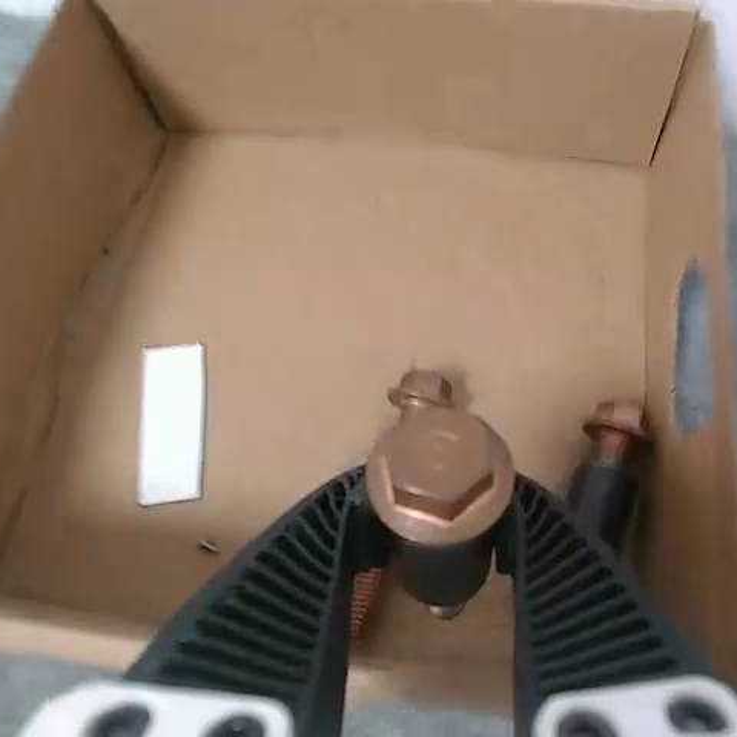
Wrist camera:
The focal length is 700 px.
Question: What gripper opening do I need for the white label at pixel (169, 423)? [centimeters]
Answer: I'd estimate 2.1 cm.

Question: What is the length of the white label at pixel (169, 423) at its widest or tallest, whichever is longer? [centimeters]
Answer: Best guess, 5.1 cm.

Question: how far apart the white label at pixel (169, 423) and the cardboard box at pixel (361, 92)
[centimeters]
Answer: It's about 13.2 cm.

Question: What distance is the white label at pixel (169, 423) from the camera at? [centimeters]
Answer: 22.1 cm from the camera.

